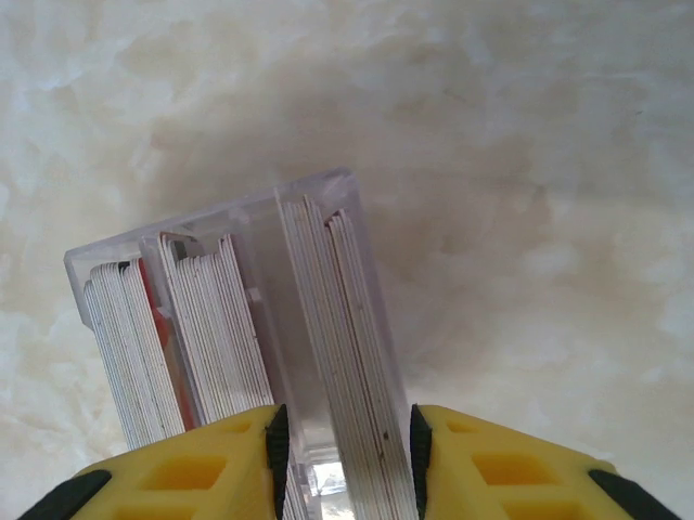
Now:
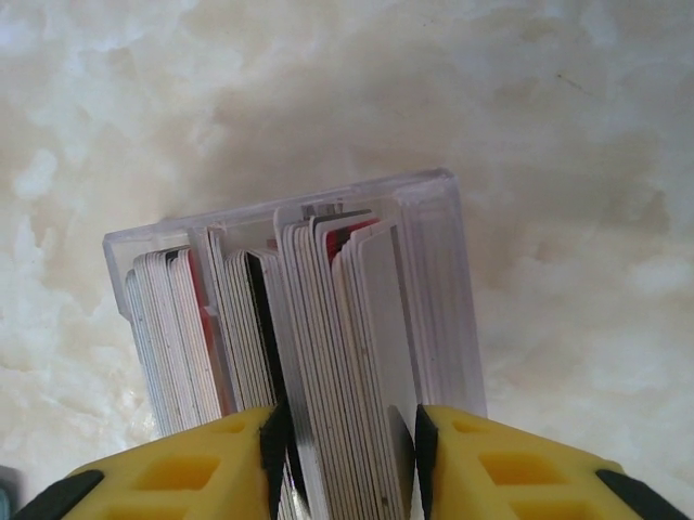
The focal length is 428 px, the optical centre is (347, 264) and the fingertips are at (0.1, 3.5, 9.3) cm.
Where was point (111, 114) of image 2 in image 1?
[57, 146]
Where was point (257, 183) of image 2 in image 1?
[194, 199]
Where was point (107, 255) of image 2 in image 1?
[68, 269]
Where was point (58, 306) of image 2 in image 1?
[15, 328]
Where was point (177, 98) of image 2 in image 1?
[116, 128]
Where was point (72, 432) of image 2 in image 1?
[34, 450]
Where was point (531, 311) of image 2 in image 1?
[443, 300]
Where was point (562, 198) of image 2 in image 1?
[459, 197]
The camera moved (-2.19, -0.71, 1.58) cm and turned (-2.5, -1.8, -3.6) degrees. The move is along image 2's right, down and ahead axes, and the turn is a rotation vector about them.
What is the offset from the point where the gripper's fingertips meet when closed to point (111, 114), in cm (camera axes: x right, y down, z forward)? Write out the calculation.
In image 1: (57, 146)
Lens distortion: small
Corrected for the turn = (57, 146) rotated by (2.5, 1.8, 3.6) degrees = (81, 111)
Disparity in x = 81 - 111 = -30 px
Pixels from centre = 81 - 347 = -266 px
Depth = (focal length × move right - pixels from centre × move ahead) / disparity = (428 × (-2.19) - (-266) × 1.58) / (-30) = (-937.32 - (-420.28)) / (-30) = -517.04 / (-30) = 17.2 cm
Right of the camera = (x - centre x) × depth / focal length = (111 - 347) × 17.2 / 428 = -9.5 cm
Down from the camera = (y - centre y) × depth / focal length = (114 - 264) × 17.2 / 428 = -6.0 cm
Offset = (right, down, depth) - fingertips = (-9.5, -6.0, 17.2) - (0.1, 3.5, 9.3) = (-9.6, -9.5, 7.9) cm
Between the fingers? no
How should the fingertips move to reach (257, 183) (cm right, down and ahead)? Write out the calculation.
In image 1: (194, 199)
Lens distortion: small
Corrected for the turn = (194, 199) rotated by (2.5, 1.8, 3.6) degrees = (213, 171)
Disparity in x = 213 - 257 = -44 px
Pixels from centre = 213 - 347 = -134 px
Depth = (focal length × move right - pixels from centre × move ahead) / disparity = (428 × (-2.19) - (-134) × 1.58) / (-44) = (-937.32 - (-211.72)) / (-44) = -725.6 / (-44) = 16.5 cm
Right of the camera = (x - centre x) × depth / focal length = (257 - 347) × 16.5 / 428 = -3.5 cm
Down from the camera = (y - centre y) × depth / focal length = (183 - 264) × 16.5 / 428 = -3.1 cm
Offset = (right, down, depth) - fingertips = (-3.5, -3.1, 16.5) - (0.1, 3.5, 9.3) = (-3.6, -6.6, 7.2) cm
Between the fingers? no
